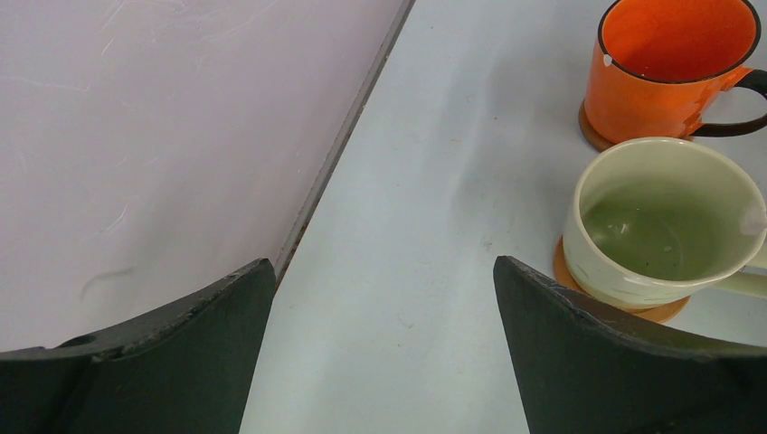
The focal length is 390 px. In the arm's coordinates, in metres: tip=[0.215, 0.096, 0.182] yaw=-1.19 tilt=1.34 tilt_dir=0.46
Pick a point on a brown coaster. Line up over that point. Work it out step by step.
Brown coaster: at (592, 135)
Going straight down, the gripper lands at: (452, 338)
Offset right in the picture: about 0.131 m
Offset up in the picture: about 0.155 m
Picture right, in the arm's axes = (cos(yaw), sin(yaw)) = (cos(-1.19), sin(-1.19)) = (0.372, -0.928)
Picture up, in the arm's axes = (-sin(yaw), cos(yaw)) = (0.928, 0.372)
Move = offset right * picture right + offset up * picture up = 0.131 * (0.372, -0.928) + 0.155 * (0.928, 0.372) = (0.193, -0.064) m
New position = tip + move = (0.215, 0.096) + (0.193, -0.064) = (0.408, 0.032) m
Length of the move = sqrt(0.193^2 + (-0.064)^2) = 0.203 m
Lined up before moving (within 0.02 m)? 0.203 >= 0.02, so no
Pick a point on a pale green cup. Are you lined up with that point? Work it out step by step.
Pale green cup: at (667, 221)
Going straight down, the gripper lands at: (452, 338)
Offset right in the picture: about 0.157 m
Offset up in the picture: about 0.066 m
Picture right, in the arm's axes = (cos(yaw), sin(yaw)) = (cos(-1.19), sin(-1.19)) = (0.372, -0.928)
Picture up, in the arm's axes = (-sin(yaw), cos(yaw)) = (0.928, 0.372)
Move = offset right * picture right + offset up * picture up = 0.157 * (0.372, -0.928) + 0.066 * (0.928, 0.372) = (0.120, -0.121) m
New position = tip + move = (0.215, 0.096) + (0.120, -0.121) = (0.335, -0.025) m
Length of the move = sqrt(0.120^2 + (-0.121)^2) = 0.170 m
Lined up (within 0.02 m)? 0.170 >= 0.02, so no
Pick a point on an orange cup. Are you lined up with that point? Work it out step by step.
Orange cup: at (675, 45)
Going straight down, the gripper lands at: (452, 338)
Offset right in the picture: about 0.189 m
Offset up in the picture: about 0.193 m
Picture right, in the arm's axes = (cos(yaw), sin(yaw)) = (cos(-1.19), sin(-1.19)) = (0.372, -0.928)
Picture up, in the arm's axes = (-sin(yaw), cos(yaw)) = (0.928, 0.372)
Move = offset right * picture right + offset up * picture up = 0.189 * (0.372, -0.928) + 0.193 * (0.928, 0.372) = (0.249, -0.104) m
New position = tip + move = (0.215, 0.096) + (0.249, -0.104) = (0.464, -0.008) m
Length of the move = sqrt(0.249^2 + (-0.104)^2) = 0.270 m
Lined up (within 0.02 m)? 0.270 >= 0.02, so no
